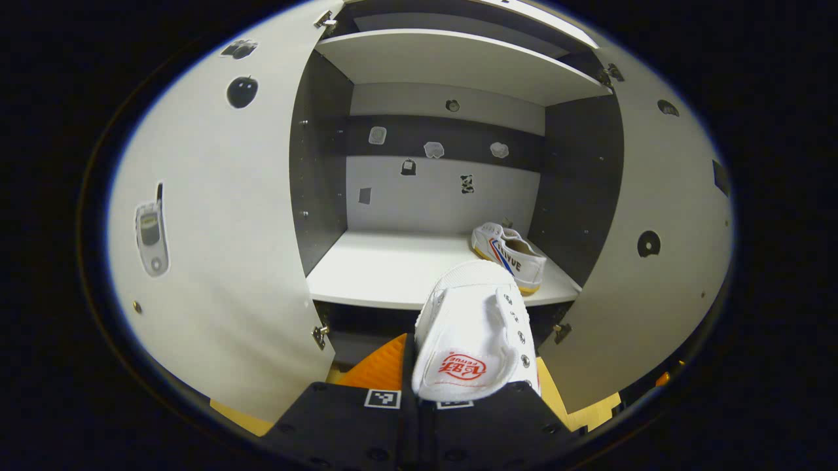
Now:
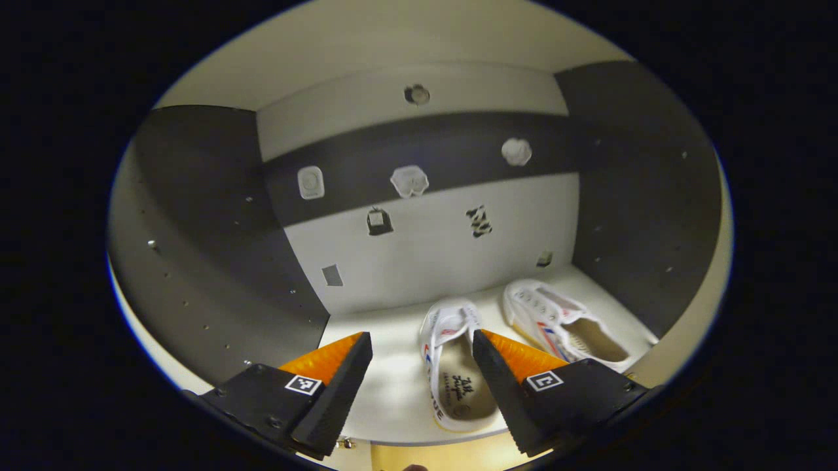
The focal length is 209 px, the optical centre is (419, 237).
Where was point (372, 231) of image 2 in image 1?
[403, 172]
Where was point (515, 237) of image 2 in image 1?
[488, 200]
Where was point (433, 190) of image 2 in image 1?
[446, 157]
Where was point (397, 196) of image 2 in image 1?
[424, 156]
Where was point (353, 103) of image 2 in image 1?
[418, 99]
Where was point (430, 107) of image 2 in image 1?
[457, 114]
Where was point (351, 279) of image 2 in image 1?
[376, 201]
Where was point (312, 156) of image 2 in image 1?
[380, 121]
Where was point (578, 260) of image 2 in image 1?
[531, 233]
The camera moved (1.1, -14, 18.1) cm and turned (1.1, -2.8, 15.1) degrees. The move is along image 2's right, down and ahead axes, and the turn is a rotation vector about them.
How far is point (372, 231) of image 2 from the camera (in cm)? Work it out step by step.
In image 1: (403, 172)
Lens distortion: too large to triangulate
Depth by eye ~ 29.8 cm
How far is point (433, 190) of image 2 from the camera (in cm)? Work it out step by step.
In image 1: (446, 157)
Lens distortion: too large to triangulate
Depth by eye ~ 27.7 cm
